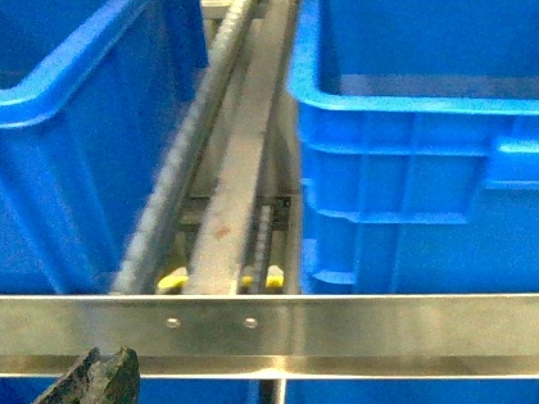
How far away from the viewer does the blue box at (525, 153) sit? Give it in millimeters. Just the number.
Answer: 281
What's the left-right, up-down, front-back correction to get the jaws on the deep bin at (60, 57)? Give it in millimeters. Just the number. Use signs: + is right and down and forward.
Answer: [-169, -20, 249]
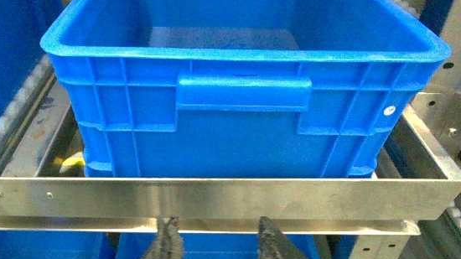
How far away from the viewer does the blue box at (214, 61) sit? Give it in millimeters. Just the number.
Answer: 255
